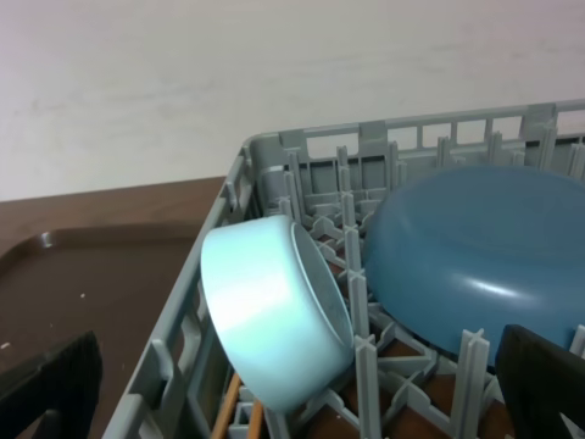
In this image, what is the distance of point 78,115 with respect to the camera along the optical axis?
0.60 m

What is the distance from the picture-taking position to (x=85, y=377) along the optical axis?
90 millimetres

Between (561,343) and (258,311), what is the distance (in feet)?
0.51

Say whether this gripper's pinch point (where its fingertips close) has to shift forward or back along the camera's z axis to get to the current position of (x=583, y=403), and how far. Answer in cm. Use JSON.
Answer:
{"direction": "back", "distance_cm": 2.5}

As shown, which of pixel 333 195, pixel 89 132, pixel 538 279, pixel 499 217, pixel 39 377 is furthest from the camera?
pixel 89 132

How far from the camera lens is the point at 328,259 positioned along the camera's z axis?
0.39 metres

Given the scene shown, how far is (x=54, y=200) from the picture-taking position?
644 millimetres

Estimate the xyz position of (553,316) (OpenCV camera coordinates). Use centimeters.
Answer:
(13.5, 5.0, 20.2)

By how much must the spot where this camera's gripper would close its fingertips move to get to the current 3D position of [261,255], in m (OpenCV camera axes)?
(-0.017, -0.015, 0.114)

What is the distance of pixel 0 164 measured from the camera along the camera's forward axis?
0.64m

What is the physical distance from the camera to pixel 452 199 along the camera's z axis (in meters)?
0.28

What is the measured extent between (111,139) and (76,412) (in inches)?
23.64

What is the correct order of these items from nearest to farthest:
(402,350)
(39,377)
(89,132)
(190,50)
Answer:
(39,377) → (402,350) → (190,50) → (89,132)

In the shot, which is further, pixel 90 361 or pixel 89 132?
pixel 89 132

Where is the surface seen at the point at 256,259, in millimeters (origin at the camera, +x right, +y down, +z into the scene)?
(-19, 21, 207)

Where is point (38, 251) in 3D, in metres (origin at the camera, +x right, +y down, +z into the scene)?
(-0.322, 0.041, 0.501)

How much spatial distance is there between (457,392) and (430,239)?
0.292 ft

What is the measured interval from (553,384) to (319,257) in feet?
0.60

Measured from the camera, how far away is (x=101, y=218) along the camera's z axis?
562mm

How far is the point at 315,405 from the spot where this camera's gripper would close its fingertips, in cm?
18.3

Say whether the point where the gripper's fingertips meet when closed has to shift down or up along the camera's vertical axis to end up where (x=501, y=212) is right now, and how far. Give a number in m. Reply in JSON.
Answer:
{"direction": "up", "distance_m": 0.039}

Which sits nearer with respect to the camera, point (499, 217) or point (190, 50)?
point (499, 217)

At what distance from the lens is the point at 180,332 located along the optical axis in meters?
0.25

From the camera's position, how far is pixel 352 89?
0.56m

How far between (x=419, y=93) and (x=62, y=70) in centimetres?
51.4

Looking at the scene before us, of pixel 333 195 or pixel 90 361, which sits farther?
pixel 333 195

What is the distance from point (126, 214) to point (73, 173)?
0.516 ft
